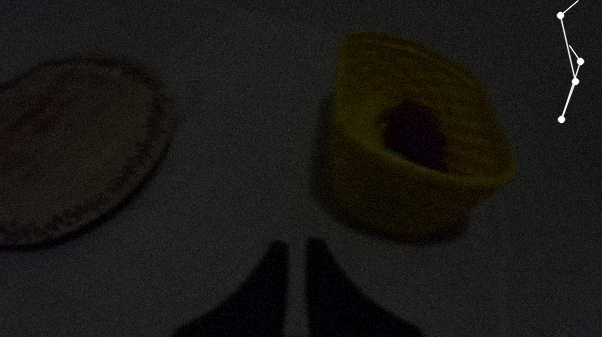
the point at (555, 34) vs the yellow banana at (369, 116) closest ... The yellow banana at (369, 116)
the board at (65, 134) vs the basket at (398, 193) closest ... The basket
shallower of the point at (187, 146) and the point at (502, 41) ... The point at (187, 146)
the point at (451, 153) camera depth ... 15.9 inches
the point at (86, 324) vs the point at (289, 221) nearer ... The point at (86, 324)
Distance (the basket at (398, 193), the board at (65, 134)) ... 13.7 inches
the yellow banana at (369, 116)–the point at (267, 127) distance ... 4.8 inches
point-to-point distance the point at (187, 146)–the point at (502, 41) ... 22.2 inches
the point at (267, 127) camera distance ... 15.9 inches
